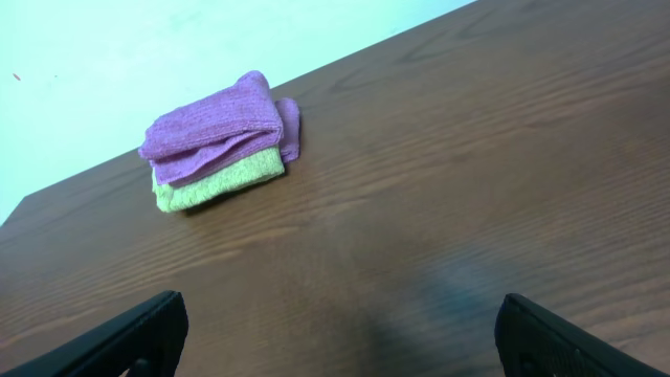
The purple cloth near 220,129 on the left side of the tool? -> Yes.
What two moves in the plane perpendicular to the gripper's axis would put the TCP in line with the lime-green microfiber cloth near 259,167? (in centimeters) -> 8.7 centimeters left and 7.1 centimeters down.
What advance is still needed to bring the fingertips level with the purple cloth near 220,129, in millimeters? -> 274 millimeters.
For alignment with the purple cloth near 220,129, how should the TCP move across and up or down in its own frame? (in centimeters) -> 12.2 centimeters left and 2.8 centimeters down.
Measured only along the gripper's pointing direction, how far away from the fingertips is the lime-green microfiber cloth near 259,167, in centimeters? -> 27.7 centimeters.
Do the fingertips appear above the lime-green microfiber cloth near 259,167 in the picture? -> No.
